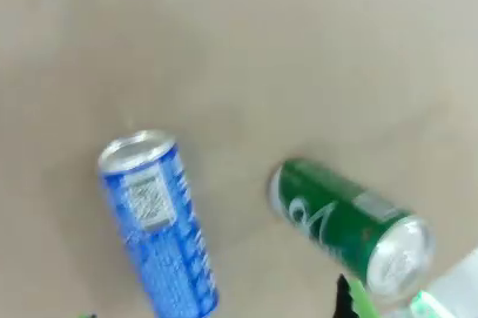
- If the blue can @ (159, 230) were moved halfway toward the green can @ (352, 230), would it then be right of the green can @ (352, 230) in the camera's view?
(A) yes (B) no
- B
- Does the left half of the photo contain less or more of the green can @ (352, 230) than the right half?
(A) less (B) more
- A
